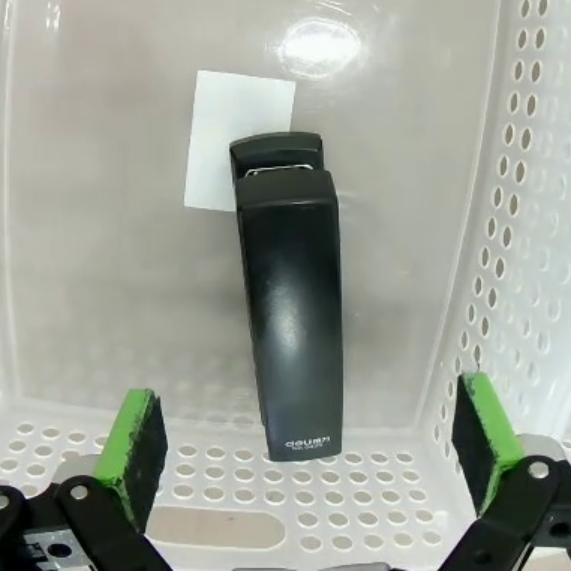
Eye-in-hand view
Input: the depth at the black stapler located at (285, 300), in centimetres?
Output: I'd estimate 15.7 cm.
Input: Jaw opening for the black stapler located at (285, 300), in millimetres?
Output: Close to 27 mm.
